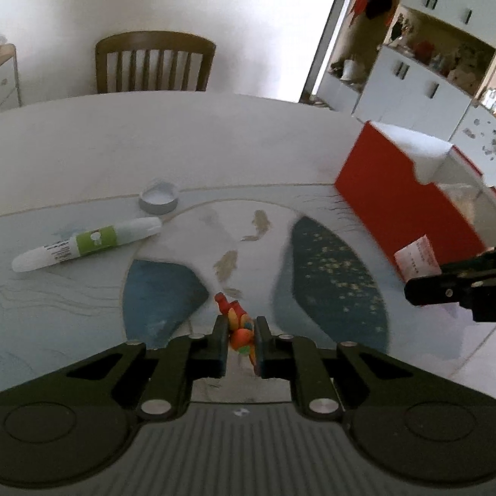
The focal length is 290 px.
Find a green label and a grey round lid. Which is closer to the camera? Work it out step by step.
Green label: pixel (87, 244), depth: about 20.9 cm
Grey round lid: pixel (158, 197), depth: about 26.9 cm
Comparison: 20.9 < 26.9
Closer to the camera: green label
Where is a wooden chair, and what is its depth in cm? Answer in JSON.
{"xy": [156, 61], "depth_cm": 85.0}
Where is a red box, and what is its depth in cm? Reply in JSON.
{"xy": [396, 198], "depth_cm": 26.9}
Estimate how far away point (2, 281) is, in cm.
18.3
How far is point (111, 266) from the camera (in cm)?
21.8
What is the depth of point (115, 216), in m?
0.25
